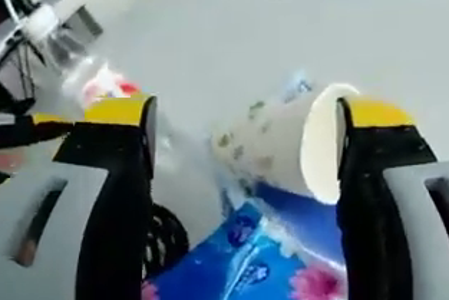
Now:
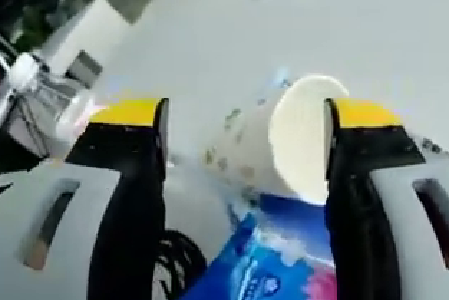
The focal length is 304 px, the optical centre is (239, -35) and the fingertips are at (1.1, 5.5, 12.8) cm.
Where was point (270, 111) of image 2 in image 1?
[305, 110]
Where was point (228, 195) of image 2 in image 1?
[225, 181]
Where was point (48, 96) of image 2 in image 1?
[46, 46]
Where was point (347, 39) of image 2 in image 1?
[366, 55]
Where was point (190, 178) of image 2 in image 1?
[189, 161]
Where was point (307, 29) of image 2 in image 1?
[327, 38]
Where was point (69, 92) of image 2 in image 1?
[73, 47]
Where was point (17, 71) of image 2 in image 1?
[36, 21]
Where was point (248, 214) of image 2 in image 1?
[246, 203]
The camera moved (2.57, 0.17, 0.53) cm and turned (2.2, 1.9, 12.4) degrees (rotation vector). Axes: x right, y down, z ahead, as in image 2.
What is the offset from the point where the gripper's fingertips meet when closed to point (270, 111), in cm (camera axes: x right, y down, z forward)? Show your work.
Same point in image 1: (305, 110)
Lens distortion: too large to triangulate
Depth by eye: about 12.1 cm
Right of the camera: about 1.3 cm
Down from the camera: about 6.3 cm
Offset = (right, down, depth) - fingertips = (1.3, 6.3, 12.1) - (1.1, 5.5, 12.8) = (0.2, 0.8, -0.7) cm
Would closing now pinch that exact spot? yes
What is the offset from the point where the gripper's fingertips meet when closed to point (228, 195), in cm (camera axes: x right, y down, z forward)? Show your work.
Same point in image 1: (225, 181)
Lens distortion: too large to triangulate
Depth by eye: about 17.3 cm
Right of the camera: about -0.8 cm
Down from the camera: about 16.6 cm
Offset = (right, down, depth) - fingertips = (-0.8, 16.6, 17.3) - (1.1, 5.5, 12.8) = (-1.9, 11.1, 4.5) cm
Would closing now pinch that exact spot? no
